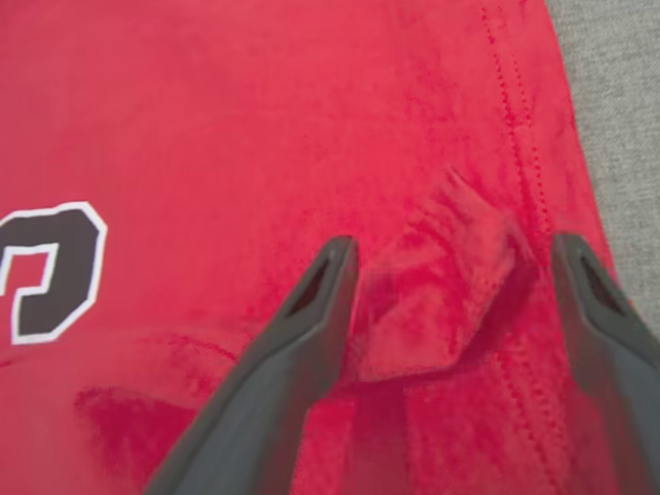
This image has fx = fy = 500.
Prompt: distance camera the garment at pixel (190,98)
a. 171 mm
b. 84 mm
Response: a.

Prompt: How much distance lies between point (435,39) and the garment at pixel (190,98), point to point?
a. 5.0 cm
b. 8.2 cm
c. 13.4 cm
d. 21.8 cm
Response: b.

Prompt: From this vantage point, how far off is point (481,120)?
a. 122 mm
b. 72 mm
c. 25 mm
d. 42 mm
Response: a.

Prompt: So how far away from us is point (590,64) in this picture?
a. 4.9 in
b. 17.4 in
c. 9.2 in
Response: a.

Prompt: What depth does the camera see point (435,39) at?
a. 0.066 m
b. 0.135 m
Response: b.

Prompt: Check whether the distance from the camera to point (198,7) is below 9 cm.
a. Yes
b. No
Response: b.

